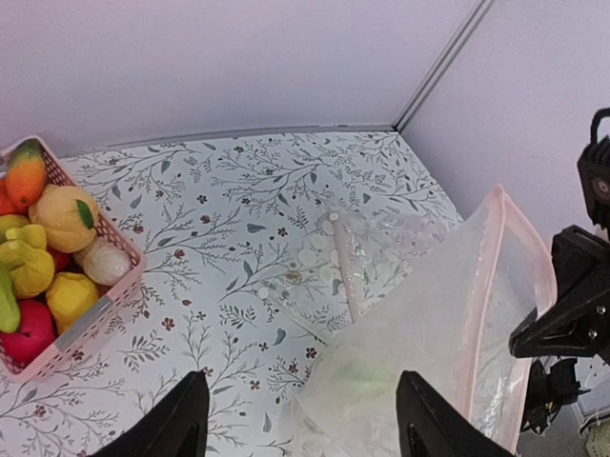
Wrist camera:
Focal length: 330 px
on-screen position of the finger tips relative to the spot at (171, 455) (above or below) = Above.
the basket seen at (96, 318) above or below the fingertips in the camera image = Above.
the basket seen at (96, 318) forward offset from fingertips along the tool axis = 15 cm.
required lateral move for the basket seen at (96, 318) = Left.
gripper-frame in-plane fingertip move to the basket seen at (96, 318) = 22 cm left; 12 cm down.
